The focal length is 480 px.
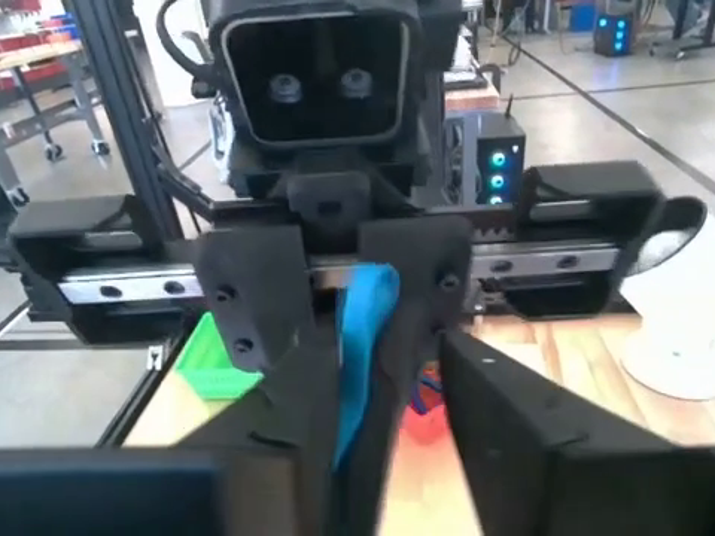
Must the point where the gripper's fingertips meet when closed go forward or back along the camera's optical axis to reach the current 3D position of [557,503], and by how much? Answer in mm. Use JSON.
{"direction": "back", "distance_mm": 49}

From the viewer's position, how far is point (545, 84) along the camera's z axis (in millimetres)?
4826

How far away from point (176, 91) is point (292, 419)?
198.55 inches

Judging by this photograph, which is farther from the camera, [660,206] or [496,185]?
[496,185]

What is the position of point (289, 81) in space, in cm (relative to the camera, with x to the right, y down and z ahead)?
(-1.8, -5.1, 13.0)

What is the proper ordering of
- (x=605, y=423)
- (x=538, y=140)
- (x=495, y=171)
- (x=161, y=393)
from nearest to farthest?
(x=605, y=423) < (x=161, y=393) < (x=495, y=171) < (x=538, y=140)

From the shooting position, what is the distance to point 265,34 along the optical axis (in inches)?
4.67

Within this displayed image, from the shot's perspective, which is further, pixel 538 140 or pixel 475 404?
pixel 538 140

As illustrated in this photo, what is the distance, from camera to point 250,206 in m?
0.14

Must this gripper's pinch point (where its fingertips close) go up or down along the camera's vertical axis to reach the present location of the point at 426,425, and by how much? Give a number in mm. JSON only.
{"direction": "down", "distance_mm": 142}

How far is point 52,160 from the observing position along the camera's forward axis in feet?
14.73

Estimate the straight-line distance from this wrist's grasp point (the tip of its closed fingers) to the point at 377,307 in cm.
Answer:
1.2

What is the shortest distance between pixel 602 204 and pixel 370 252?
0.07 m

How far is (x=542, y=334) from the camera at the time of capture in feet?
2.00

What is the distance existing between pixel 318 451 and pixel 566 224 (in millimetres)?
114

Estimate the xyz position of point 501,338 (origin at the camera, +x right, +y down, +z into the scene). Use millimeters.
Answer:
(181, 89, 611)

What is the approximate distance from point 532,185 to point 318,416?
97 millimetres

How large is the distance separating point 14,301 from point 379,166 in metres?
3.02

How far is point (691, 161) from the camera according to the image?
3.04 metres

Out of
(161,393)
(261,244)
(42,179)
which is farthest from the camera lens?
(42,179)

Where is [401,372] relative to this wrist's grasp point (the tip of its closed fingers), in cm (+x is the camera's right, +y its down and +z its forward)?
(0.1, 0.7, 0.4)

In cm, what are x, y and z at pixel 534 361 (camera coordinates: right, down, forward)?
(20.8, 10.9, 57.1)

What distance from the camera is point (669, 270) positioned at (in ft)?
1.41

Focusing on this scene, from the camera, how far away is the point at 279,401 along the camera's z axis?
0.225 feet

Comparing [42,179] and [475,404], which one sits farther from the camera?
[42,179]

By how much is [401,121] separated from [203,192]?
0.54 metres

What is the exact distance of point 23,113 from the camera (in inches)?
178.75
